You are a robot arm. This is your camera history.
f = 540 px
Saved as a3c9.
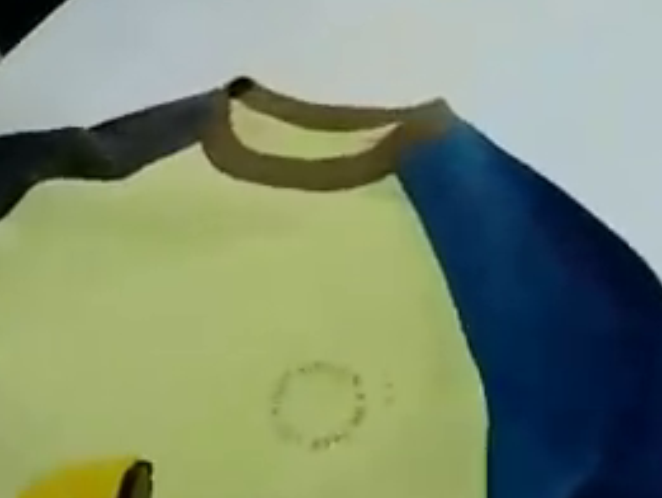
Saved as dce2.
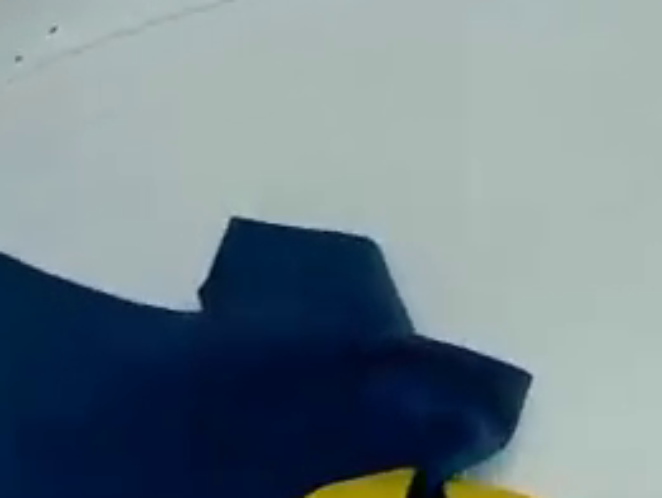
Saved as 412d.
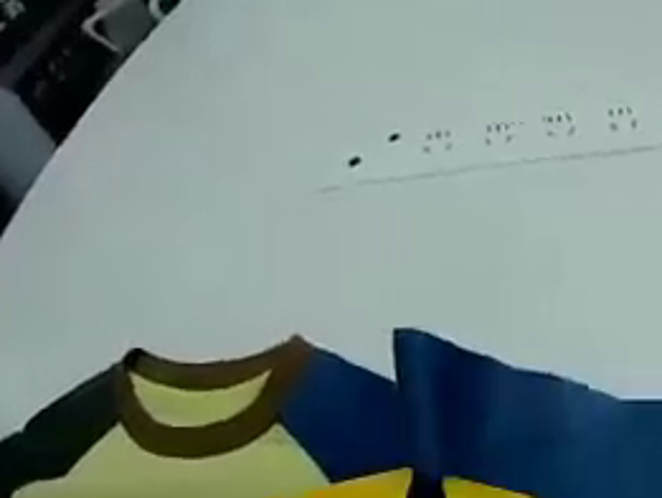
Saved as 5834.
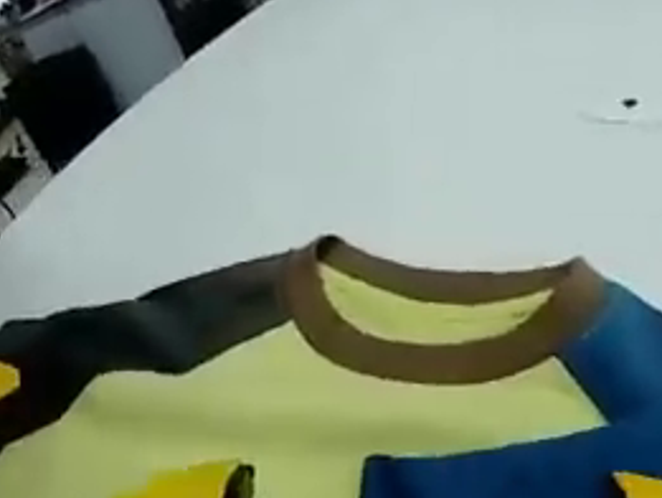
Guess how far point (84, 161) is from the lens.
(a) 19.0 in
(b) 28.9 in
a
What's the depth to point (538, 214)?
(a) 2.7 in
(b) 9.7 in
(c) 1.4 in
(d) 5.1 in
b
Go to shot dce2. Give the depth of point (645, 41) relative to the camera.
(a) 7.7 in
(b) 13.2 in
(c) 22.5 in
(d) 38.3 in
a
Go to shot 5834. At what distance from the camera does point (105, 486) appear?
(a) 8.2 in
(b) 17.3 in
a
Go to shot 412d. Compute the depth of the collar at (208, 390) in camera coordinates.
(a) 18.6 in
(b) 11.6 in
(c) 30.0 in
b
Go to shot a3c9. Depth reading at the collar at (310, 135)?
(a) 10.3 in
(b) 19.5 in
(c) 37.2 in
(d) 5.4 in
a
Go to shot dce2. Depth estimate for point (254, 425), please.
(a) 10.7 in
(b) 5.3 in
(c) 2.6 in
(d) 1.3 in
b
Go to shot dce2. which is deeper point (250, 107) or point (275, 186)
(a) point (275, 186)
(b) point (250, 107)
b
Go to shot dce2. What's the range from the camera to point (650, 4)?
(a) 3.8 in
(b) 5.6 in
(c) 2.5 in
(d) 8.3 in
d
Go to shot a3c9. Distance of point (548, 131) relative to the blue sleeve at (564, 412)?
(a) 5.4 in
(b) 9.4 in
a
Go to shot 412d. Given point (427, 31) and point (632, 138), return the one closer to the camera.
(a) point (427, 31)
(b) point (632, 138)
b
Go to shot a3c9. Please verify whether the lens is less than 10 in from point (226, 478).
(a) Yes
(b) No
a
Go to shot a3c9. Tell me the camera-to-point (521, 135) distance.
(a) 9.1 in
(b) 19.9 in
a
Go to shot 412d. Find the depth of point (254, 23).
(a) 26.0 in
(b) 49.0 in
a
